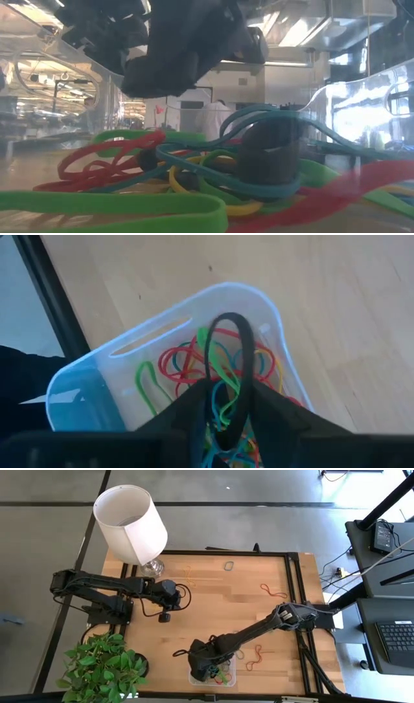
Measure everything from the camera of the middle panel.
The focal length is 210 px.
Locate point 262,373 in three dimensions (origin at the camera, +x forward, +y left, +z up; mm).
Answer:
(160, -42, -16)

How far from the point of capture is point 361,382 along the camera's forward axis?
14.9 cm

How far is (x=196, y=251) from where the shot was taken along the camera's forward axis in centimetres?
16.8

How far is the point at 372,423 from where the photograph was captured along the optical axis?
0.150 meters

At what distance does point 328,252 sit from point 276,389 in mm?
105

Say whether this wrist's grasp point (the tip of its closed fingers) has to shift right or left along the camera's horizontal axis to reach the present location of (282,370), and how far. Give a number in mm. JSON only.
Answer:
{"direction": "right", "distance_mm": 47}

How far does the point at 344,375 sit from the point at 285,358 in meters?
0.043

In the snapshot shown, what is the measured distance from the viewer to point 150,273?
0.179m

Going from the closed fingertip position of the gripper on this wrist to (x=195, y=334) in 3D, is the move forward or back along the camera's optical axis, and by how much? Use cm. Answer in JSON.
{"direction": "forward", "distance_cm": 5.5}

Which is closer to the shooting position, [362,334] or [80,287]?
[362,334]

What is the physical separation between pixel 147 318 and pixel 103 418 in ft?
0.335

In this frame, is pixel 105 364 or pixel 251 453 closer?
pixel 251 453

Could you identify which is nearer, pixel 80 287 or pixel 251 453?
pixel 251 453

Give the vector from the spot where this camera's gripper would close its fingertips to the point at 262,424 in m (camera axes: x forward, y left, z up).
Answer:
(-0.031, -0.010, -0.009)

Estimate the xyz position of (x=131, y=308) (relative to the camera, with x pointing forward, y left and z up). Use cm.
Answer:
(18.6, 6.7, 3.8)

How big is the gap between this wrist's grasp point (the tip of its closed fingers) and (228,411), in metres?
0.043

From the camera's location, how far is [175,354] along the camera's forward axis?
168mm

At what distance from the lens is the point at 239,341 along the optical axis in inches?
6.10

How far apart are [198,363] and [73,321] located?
131 millimetres

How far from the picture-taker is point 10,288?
0.694ft

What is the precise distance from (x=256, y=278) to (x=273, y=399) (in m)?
0.111

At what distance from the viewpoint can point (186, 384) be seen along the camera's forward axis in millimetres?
168

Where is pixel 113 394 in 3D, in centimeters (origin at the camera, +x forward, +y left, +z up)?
(19.9, 8.9, -4.1)

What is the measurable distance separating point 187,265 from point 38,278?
0.151m

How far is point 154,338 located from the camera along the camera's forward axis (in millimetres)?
180
